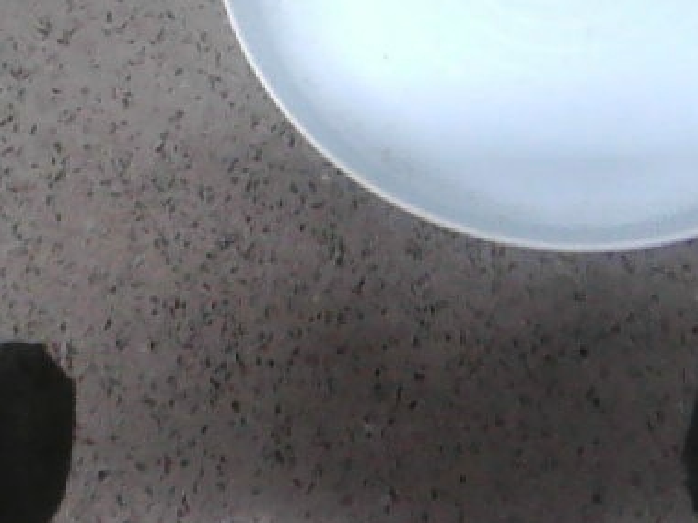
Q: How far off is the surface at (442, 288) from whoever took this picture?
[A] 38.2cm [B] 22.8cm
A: B
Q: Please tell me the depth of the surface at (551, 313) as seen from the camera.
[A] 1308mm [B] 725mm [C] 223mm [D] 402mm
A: C
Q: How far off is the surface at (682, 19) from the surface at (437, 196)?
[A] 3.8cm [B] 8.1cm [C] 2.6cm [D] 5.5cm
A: B
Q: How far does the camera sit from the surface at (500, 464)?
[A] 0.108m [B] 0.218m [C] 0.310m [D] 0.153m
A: B
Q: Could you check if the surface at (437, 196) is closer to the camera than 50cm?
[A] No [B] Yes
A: B
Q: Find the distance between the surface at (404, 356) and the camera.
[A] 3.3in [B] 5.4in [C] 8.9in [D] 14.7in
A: C
